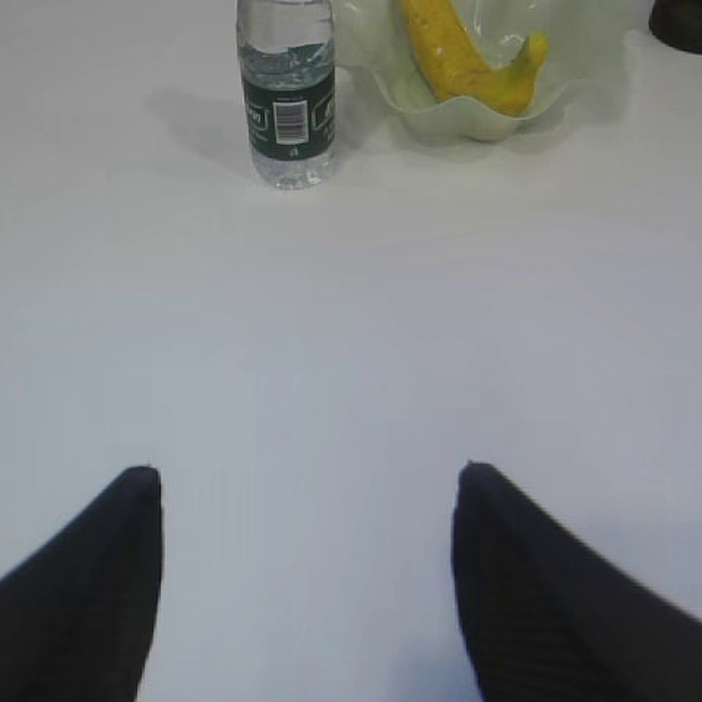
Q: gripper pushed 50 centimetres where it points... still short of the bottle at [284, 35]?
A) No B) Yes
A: A) No
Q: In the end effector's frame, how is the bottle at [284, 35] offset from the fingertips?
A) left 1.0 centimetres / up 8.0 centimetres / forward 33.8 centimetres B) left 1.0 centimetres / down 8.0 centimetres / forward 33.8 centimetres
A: A) left 1.0 centimetres / up 8.0 centimetres / forward 33.8 centimetres
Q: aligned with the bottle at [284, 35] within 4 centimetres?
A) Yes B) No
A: B) No
